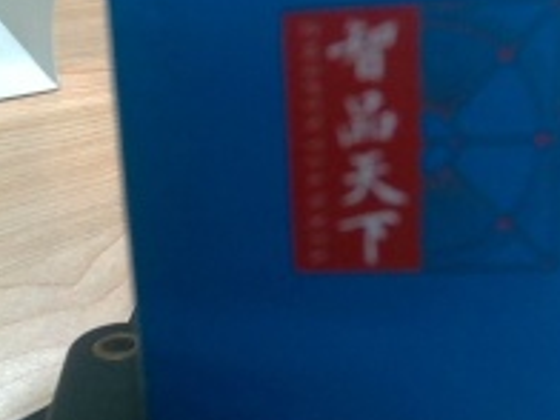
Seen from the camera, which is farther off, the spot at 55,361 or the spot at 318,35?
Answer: spot at 55,361
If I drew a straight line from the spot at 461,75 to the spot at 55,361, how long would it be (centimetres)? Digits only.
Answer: 19.8
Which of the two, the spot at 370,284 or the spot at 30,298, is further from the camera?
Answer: spot at 30,298
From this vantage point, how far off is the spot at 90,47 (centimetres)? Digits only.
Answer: 34.0
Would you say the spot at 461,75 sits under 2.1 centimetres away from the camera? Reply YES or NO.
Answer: NO
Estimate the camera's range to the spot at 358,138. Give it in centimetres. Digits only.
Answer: 4.6
